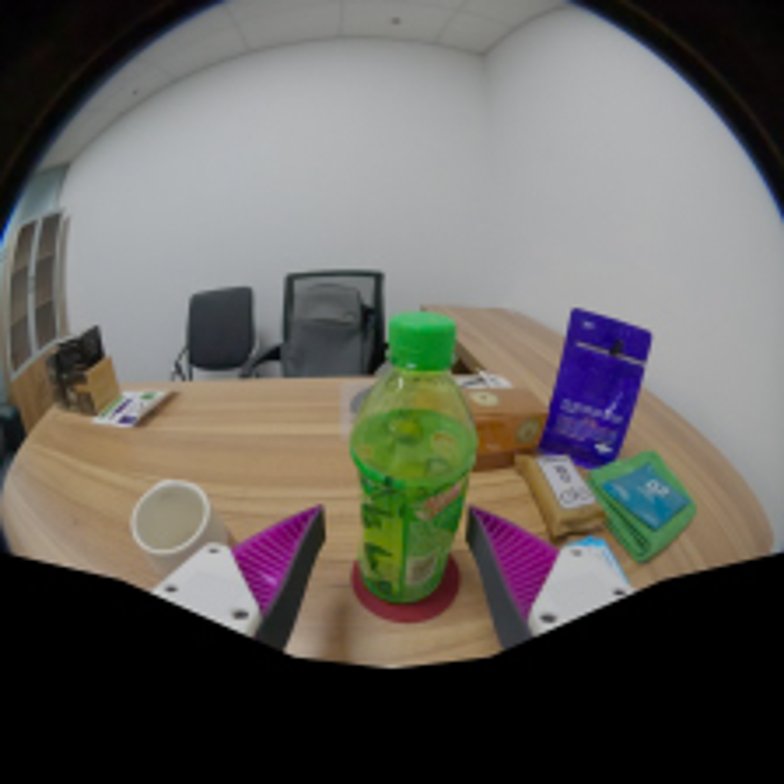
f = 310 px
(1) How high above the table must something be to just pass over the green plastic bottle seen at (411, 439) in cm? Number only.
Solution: 20.2
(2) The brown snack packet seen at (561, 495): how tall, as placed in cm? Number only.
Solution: 3.4
